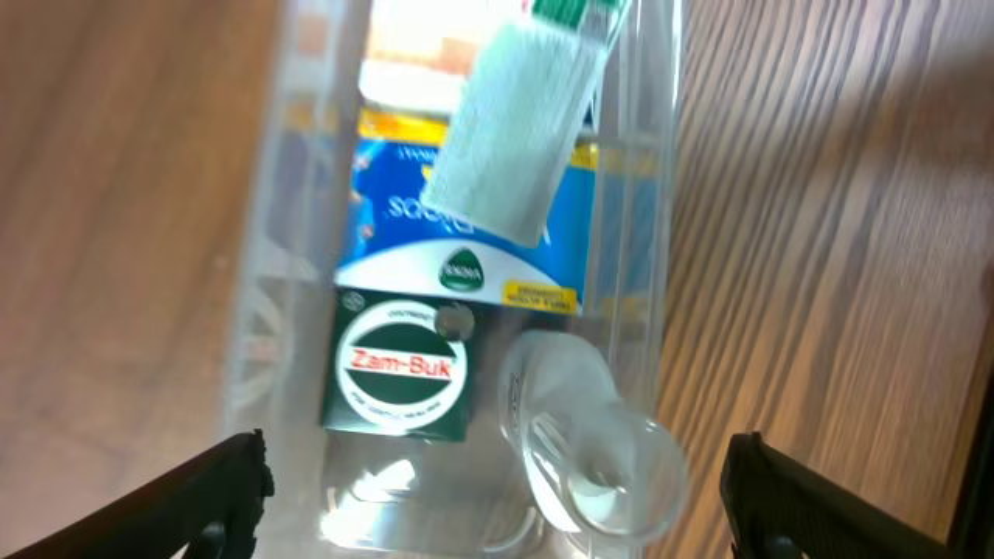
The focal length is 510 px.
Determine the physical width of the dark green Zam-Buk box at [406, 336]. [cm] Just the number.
6.6
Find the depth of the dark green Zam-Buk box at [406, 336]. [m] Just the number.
0.233
